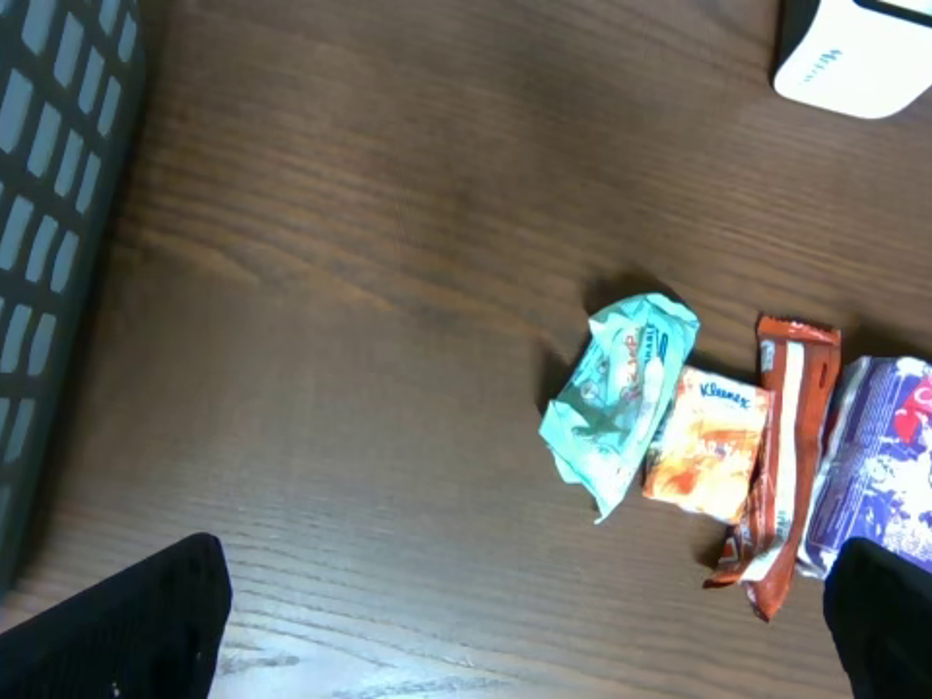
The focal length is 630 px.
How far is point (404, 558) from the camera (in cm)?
32.7
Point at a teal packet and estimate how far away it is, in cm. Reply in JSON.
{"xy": [602, 416], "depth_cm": 31.5}
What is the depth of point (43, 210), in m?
0.25
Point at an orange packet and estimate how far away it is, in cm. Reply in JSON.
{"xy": [800, 348], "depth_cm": 35.6}
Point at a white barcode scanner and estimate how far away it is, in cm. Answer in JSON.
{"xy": [865, 49], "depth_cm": 34.4}
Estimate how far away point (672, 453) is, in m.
0.33
